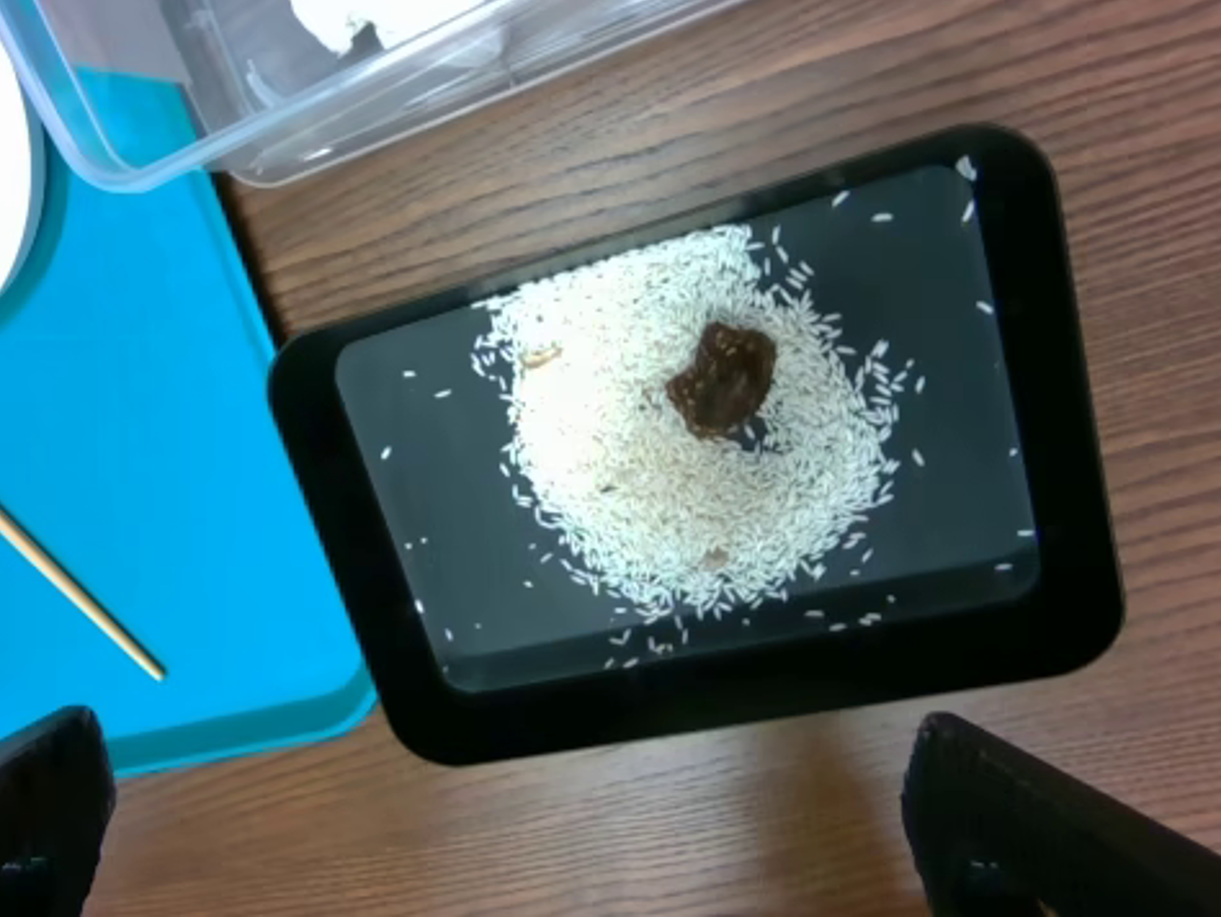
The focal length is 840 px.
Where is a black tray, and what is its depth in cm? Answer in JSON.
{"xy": [501, 676], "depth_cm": 37.2}
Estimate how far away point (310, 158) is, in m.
0.33
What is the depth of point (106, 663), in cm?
41.6
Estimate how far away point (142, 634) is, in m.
0.41
